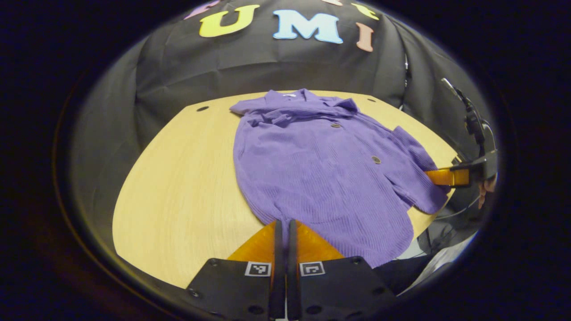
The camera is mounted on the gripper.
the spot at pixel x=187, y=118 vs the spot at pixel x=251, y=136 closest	the spot at pixel x=251, y=136
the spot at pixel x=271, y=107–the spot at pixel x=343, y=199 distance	327 millimeters
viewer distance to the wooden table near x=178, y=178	227 millimeters
